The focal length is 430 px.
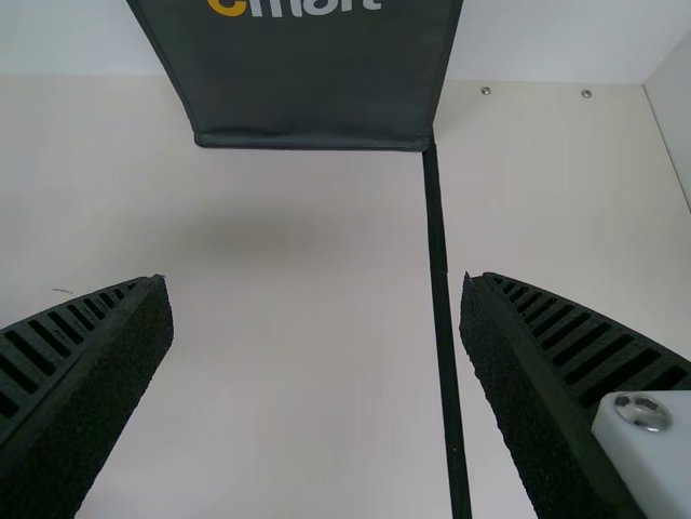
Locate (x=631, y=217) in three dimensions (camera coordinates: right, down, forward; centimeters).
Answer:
(34.1, -4.9, 50.3)

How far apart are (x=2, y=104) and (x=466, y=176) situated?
619mm

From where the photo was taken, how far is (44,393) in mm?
71

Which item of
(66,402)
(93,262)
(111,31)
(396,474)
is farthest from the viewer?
(111,31)

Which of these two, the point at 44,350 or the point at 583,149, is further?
the point at 583,149

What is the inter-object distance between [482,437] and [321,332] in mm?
185

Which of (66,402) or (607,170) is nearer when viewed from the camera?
(66,402)

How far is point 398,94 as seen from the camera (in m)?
0.469

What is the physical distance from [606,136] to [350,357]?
0.444 m

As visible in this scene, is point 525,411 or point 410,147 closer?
point 525,411

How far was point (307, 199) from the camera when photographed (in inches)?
19.97

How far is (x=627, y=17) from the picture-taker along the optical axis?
1.655 ft

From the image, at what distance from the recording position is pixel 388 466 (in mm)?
390

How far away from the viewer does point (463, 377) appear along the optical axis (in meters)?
0.423

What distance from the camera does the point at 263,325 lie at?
44.3 centimetres

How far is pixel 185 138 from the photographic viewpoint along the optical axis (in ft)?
1.779

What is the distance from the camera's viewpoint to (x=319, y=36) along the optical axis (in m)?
0.404

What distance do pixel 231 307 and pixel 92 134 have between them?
31.1 cm

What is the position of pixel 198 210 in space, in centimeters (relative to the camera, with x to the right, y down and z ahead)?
(-17.5, -5.7, 49.9)

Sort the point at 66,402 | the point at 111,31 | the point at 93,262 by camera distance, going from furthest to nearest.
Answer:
the point at 111,31
the point at 93,262
the point at 66,402

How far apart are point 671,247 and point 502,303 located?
0.517 m

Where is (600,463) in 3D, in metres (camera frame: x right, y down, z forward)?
(0.037, 0.029, 0.060)

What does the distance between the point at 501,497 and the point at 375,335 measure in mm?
186
